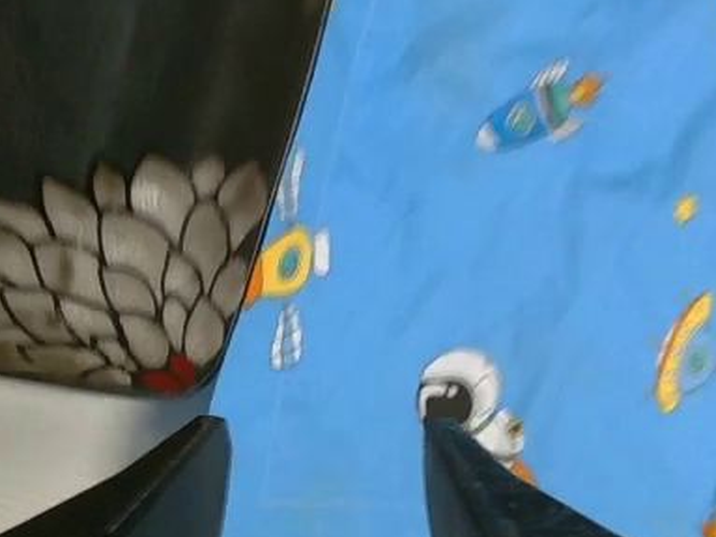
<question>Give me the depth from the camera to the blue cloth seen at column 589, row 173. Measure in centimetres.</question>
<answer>29.6 centimetres</answer>
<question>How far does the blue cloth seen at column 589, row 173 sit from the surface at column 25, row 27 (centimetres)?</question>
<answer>20.6 centimetres</answer>
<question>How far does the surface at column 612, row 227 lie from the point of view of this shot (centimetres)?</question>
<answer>30.4 centimetres</answer>
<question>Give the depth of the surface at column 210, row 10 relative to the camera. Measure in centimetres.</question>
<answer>21.7 centimetres</answer>
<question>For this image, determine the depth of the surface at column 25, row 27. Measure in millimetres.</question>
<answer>200 millimetres</answer>
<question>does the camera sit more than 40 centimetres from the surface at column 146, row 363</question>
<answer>No</answer>
